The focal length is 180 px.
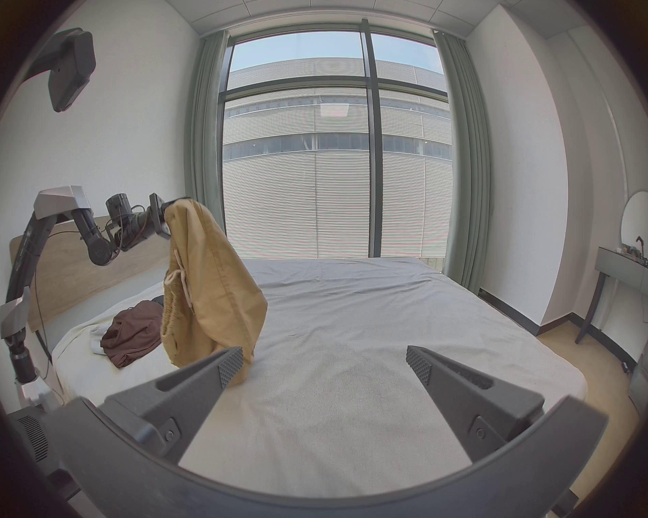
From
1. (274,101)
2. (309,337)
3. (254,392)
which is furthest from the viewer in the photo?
(274,101)

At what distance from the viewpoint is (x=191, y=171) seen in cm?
126.9

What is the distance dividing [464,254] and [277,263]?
5.366 feet

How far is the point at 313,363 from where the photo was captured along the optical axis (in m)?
0.43

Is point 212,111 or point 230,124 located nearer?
point 212,111

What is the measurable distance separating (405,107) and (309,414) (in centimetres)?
211.3

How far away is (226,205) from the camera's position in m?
1.53

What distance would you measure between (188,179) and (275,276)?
1.29 meters

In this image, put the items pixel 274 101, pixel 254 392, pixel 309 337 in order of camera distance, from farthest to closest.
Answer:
pixel 274 101 → pixel 309 337 → pixel 254 392

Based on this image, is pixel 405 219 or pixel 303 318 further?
pixel 405 219

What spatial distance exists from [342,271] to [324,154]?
1.05 m

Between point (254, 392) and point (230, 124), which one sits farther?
point (230, 124)

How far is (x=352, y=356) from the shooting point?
1.465 ft

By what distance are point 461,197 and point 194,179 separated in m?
2.35

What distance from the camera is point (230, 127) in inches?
53.28

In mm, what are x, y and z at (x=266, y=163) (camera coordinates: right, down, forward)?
(-518, -865, 1445)

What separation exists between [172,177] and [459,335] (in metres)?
2.11

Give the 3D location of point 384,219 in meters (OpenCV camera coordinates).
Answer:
(0.520, -0.335, 1.449)

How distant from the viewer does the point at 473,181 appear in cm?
117.0

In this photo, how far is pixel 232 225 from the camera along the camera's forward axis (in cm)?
157.1

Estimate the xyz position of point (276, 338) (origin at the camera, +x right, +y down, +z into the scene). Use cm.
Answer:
(-15.1, 25.5, 52.6)

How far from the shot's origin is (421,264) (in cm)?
125.4

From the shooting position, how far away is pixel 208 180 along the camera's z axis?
128.4 cm
